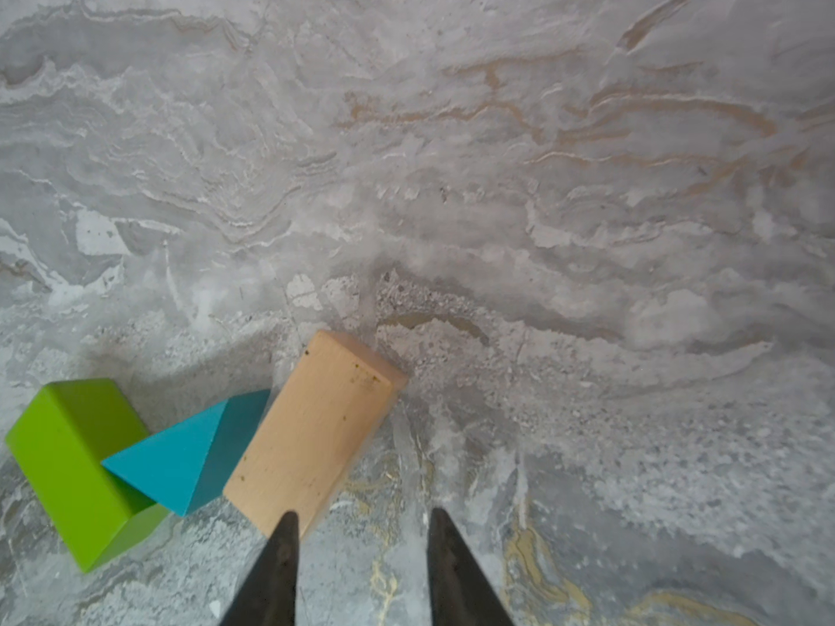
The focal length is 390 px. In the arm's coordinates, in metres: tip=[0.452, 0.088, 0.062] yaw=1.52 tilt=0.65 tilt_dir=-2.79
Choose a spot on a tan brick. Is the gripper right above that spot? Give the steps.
Tan brick: pixel (320, 433)
Where the gripper would land: (405, 481)
Gap right in the image ≈ -0.021 m
Gap up in the image ≈ 0.019 m
Image right, in the arm's axes = (cos(yaw), sin(yaw)) = (cos(1.52), sin(1.52)) = (0.051, 0.999)
Image up, in the arm's axes = (-sin(yaw), cos(yaw)) = (-0.999, 0.051)
Move = gap right × image right + gap up × image up = -0.021 × (0.051, 0.999) + 0.019 × (-0.999, 0.051) = (-0.020, -0.020) m
Goal = tip + move = (0.452, 0.088) + (-0.020, -0.020) = (0.432, 0.068) m
Length of the move = √((-0.020)² + (-0.020)²) = 0.028 m
Lined up (within 0.02 m)? 0.028 ≥ 0.02, so no
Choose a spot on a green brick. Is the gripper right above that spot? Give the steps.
Green brick: pixel (84, 462)
Where the gripper would land: (405, 481)
Gap right in the image ≈ -0.109 m
Gap up in the image ≈ 0.004 m
Image right, in the arm's axes = (cos(yaw), sin(yaw)) = (cos(1.52), sin(1.52)) = (0.051, 0.999)
Image up, in the arm's axes = (-sin(yaw), cos(yaw)) = (-0.999, 0.051)
Move = gap right × image right + gap up × image up = -0.109 × (0.051, 0.999) + 0.004 × (-0.999, 0.051) = (-0.010, -0.109) m
Goal = tip + move = (0.452, 0.088) + (-0.010, -0.109) = (0.442, -0.021) m
Length of the move = √((-0.010)² + (-0.109)²) = 0.109 m
Lined up (within 0.02 m)? 0.109 ≥ 0.02, so no
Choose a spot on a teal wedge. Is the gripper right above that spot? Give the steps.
Teal wedge: pixel (187, 455)
Where the gripper would land: (405, 481)
Gap right in the image ≈ -0.070 m
Gap up in the image ≈ 0.008 m
Image right, in the arm's axes = (cos(yaw), sin(yaw)) = (cos(1.52), sin(1.52)) = (0.051, 0.999)
Image up, in the arm's axes = (-sin(yaw), cos(yaw)) = (-0.999, 0.051)
Move = gap right × image right + gap up × image up = -0.070 × (0.051, 0.999) + 0.008 × (-0.999, 0.051) = (-0.012, -0.070) m
Goal = tip + move = (0.452, 0.088) + (-0.012, -0.070) = (0.440, 0.018) m
Length of the move = √((-0.012)² + (-0.070)²) = 0.071 m
Lined up (within 0.02 m)? 0.071 ≥ 0.02, so no
